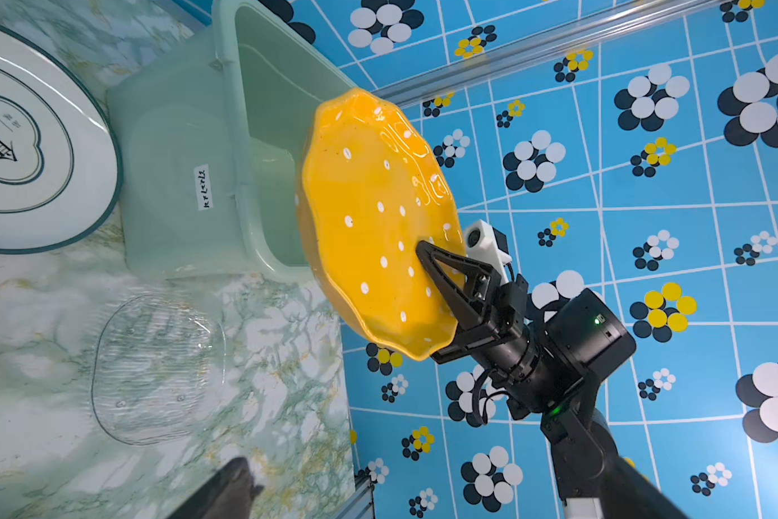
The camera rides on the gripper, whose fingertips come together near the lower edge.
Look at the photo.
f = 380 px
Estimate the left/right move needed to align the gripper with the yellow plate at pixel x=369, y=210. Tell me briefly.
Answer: 0.039 metres to the left or so.
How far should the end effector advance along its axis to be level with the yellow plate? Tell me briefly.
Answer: 0.214 metres ahead.
